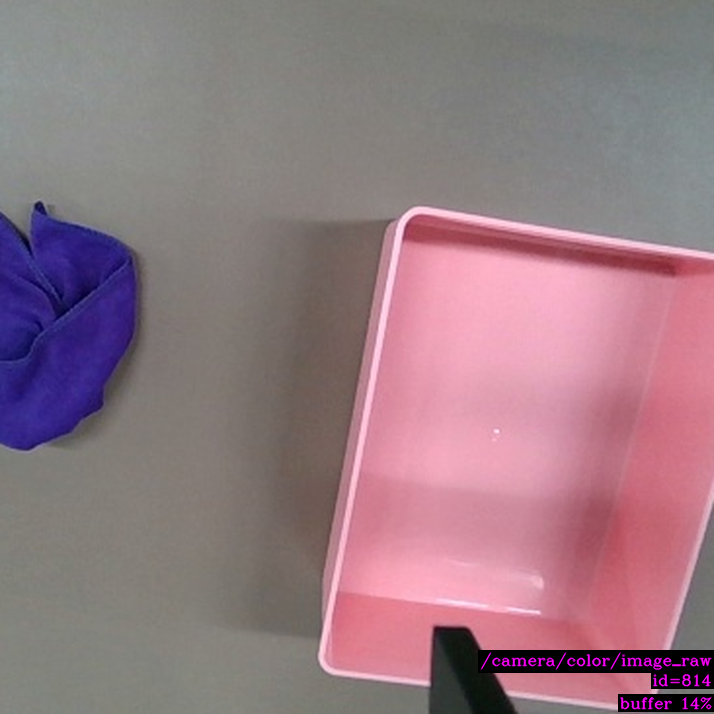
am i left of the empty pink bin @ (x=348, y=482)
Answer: Yep
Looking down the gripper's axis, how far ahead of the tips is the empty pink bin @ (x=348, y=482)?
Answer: About 34.4 cm
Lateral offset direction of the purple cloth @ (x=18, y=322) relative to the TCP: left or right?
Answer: Left
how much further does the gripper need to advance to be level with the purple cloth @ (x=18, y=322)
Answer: About 39.0 cm
